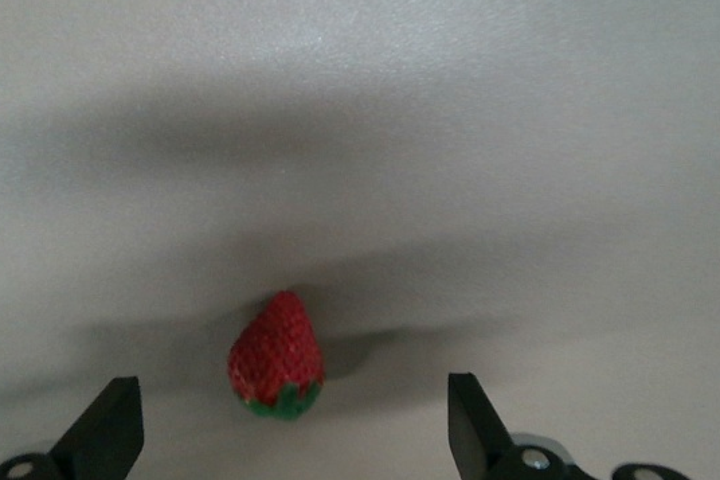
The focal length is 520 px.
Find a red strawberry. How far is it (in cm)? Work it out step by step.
Position in the image: (274, 359)
Endpoints: (244, 403), (312, 329)
Apparent span = √((312 - 244)² + (403 - 329)²) = 100 px
Actual span ≈ 3.1 cm
Depth = focal length × actual span / apparent span = 520 × 3.1 / 100 = 16.1 cm
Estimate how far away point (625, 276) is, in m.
0.176
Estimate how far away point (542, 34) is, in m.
0.160
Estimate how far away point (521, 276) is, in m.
0.175
